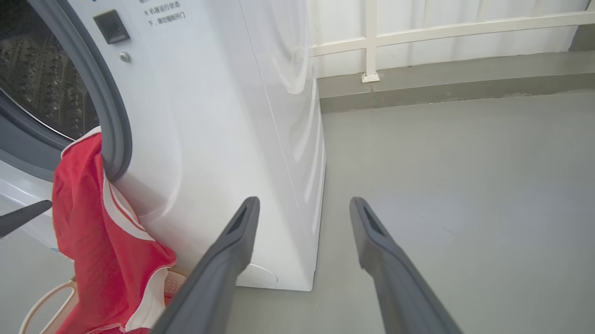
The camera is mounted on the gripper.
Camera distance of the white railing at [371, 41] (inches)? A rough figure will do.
The depth is 30 in.
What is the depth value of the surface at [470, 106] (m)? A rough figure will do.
Depth: 0.74 m.
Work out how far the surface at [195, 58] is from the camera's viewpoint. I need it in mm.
Close to 152 mm.
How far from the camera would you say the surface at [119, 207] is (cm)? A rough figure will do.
Close to 26 cm.
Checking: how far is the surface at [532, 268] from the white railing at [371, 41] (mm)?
Around 740 mm.
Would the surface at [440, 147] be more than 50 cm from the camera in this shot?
Yes.
